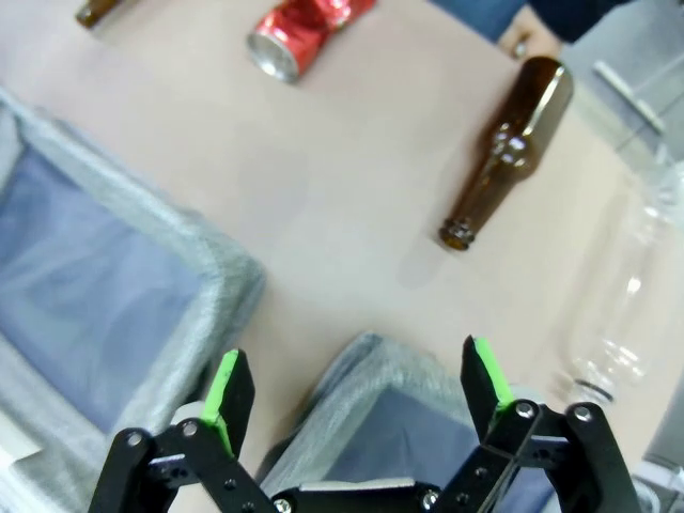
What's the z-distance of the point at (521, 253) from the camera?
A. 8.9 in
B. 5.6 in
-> A
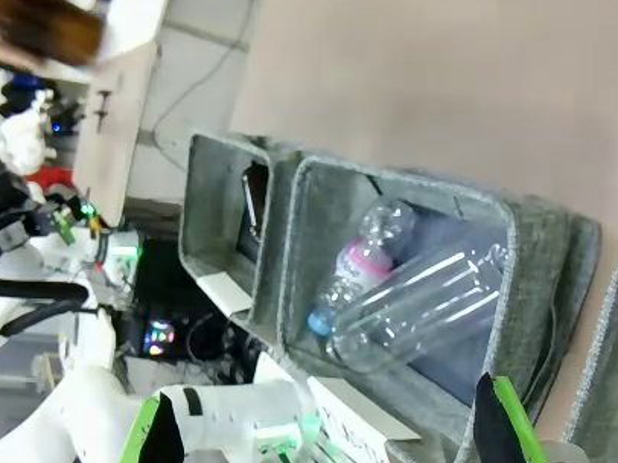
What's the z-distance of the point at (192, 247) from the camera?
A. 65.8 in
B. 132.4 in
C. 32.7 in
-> C
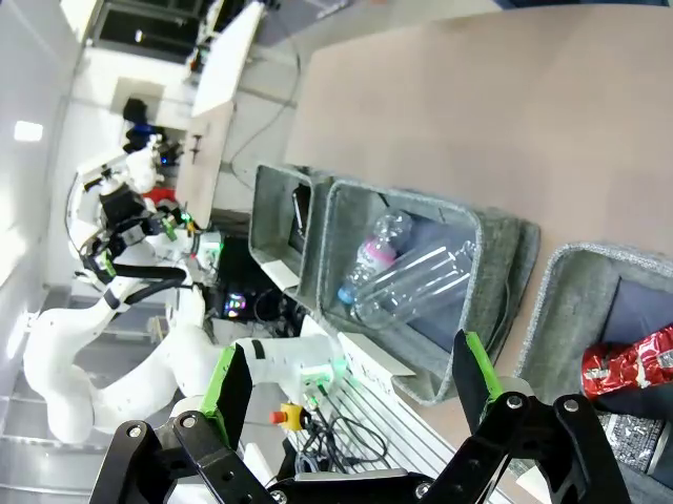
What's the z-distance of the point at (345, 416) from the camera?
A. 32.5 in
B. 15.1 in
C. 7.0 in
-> A
